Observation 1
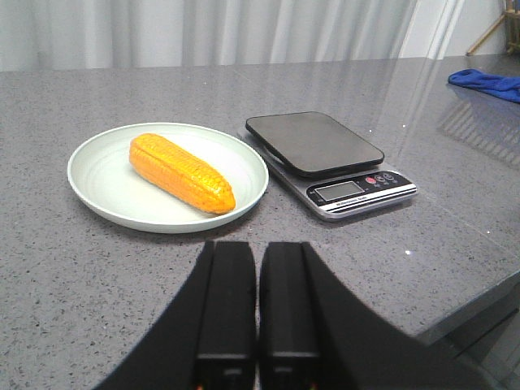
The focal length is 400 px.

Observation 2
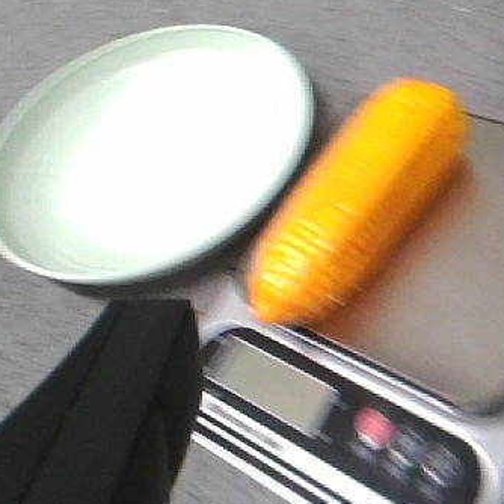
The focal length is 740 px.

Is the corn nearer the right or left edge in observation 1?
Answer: left
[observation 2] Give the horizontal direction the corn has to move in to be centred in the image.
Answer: left
